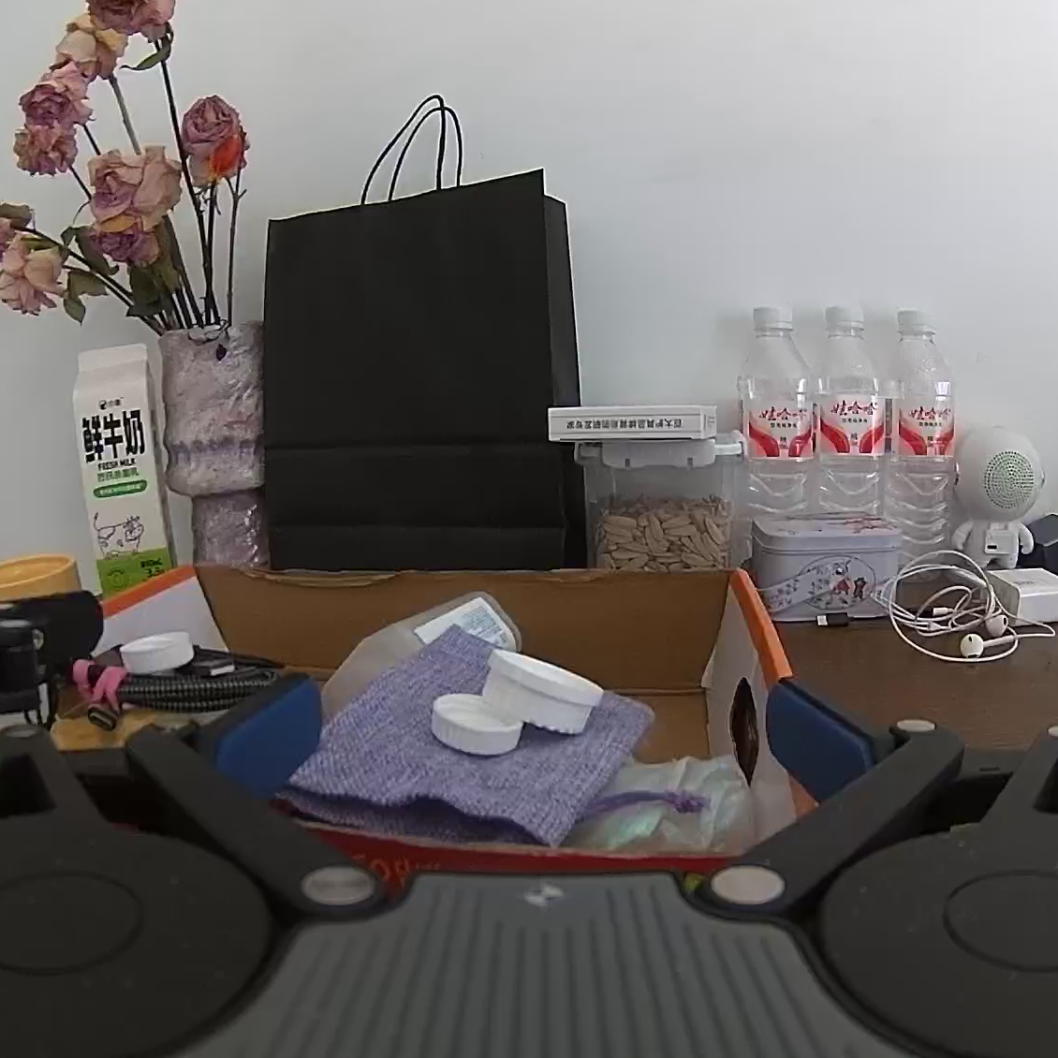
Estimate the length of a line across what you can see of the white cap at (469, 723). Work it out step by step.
Real span ≈ 2.8 cm
Opposite edges: (433, 714), (519, 736)
Span in the image = √((519 − 433)² + (736 − 714)²) = 89 px
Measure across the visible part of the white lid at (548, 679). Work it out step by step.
Real span ≈ 3.9 cm
Opposite edges: (490, 655), (600, 701)
Span in the image = √((600 − 490)² + (701 − 655)²) = 119 px
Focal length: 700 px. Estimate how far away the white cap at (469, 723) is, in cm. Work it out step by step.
Depth = focal length × real span / span in the image = 700 × 2.8 / 89 = 22.0 cm
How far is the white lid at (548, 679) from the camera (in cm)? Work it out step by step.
Depth = focal length × real span / span in the image = 700 × 3.9 / 119 = 22.9 cm
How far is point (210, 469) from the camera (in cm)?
55.1
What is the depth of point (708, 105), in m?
0.531
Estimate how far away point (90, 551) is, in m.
0.752
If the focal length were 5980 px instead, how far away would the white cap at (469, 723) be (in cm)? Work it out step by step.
Depth = focal length × real span / span in the image = 5980 × 2.8 / 89 = 188.1 cm
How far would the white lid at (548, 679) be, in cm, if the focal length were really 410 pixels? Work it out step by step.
Depth = focal length × real span / span in the image = 410 × 3.9 / 119 = 13.4 cm
